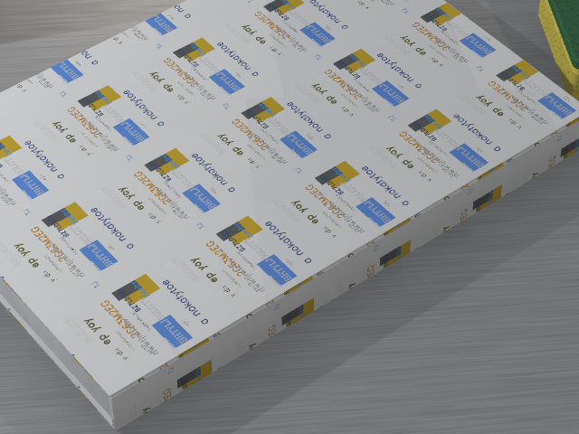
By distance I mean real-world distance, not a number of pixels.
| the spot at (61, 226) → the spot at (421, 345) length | 6 in |
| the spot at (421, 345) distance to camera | 28 in |
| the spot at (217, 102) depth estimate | 31 in |
